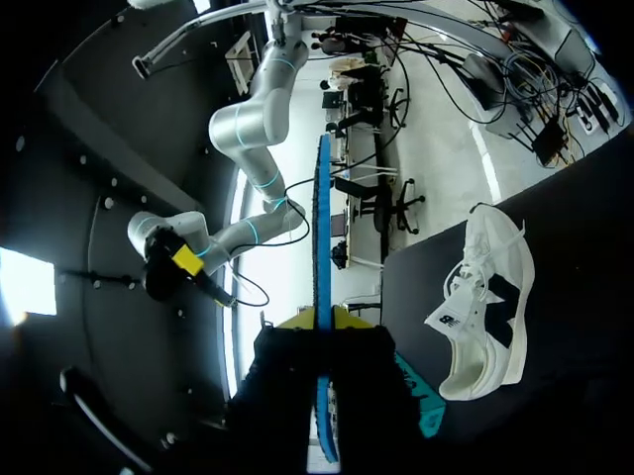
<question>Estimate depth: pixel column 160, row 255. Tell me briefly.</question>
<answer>From the viewpoint of this photo, pixel column 160, row 255 is 258 mm away.</answer>
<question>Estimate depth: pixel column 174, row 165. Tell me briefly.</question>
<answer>From the viewpoint of this photo, pixel column 174, row 165 is 2596 mm away.</answer>
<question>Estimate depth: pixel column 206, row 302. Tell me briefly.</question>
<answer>From the viewpoint of this photo, pixel column 206, row 302 is 3172 mm away.</answer>
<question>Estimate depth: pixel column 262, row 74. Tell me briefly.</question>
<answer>From the viewpoint of this photo, pixel column 262, row 74 is 418 mm away.</answer>
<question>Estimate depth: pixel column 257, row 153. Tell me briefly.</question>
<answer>From the viewpoint of this photo, pixel column 257, row 153 is 490 mm away.</answer>
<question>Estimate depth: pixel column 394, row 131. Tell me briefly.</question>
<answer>From the viewpoint of this photo, pixel column 394, row 131 is 2911 mm away.</answer>
